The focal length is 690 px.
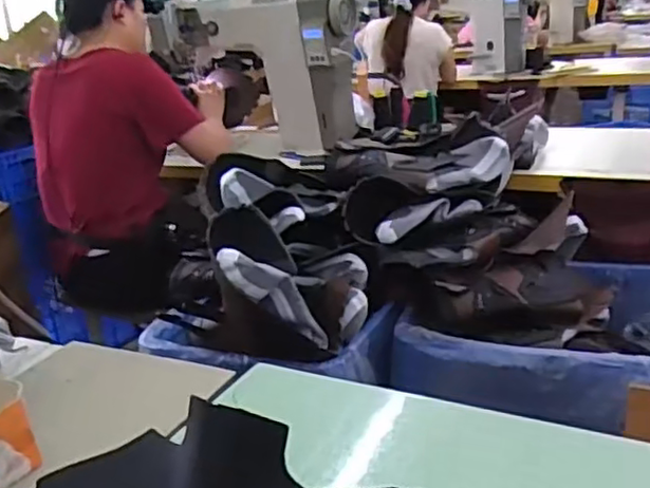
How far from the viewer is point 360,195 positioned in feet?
3.813

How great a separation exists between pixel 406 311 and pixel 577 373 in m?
0.338

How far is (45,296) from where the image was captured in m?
2.095

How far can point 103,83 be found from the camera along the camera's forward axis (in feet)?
4.908

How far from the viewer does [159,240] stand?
1.673 m

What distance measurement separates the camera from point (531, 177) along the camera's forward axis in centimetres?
139.0

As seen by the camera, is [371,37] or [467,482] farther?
[371,37]

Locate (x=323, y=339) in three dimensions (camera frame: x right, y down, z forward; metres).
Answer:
(-0.002, 0.151, 1.088)

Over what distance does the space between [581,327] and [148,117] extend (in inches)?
38.92

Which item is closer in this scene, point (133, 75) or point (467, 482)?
point (467, 482)

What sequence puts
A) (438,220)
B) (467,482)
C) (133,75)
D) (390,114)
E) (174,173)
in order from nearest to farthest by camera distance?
1. (467,482)
2. (438,220)
3. (133,75)
4. (174,173)
5. (390,114)

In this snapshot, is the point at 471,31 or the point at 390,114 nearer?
the point at 390,114

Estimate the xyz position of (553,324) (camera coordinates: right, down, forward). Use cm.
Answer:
(37.7, 13.3, 113.8)

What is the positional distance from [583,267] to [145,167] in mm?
961

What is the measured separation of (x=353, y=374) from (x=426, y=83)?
1.840 metres

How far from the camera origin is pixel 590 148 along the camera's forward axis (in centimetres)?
154.5

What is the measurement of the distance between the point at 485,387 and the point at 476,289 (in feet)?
0.564

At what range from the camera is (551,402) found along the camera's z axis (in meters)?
1.062

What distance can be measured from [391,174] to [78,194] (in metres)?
0.762

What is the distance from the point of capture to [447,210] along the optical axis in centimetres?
122.4

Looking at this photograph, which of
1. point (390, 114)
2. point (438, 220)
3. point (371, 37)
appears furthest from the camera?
point (371, 37)

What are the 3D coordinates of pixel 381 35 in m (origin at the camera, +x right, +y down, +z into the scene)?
(0.223, -0.830, 2.725)

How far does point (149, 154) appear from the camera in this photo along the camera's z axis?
1554 millimetres
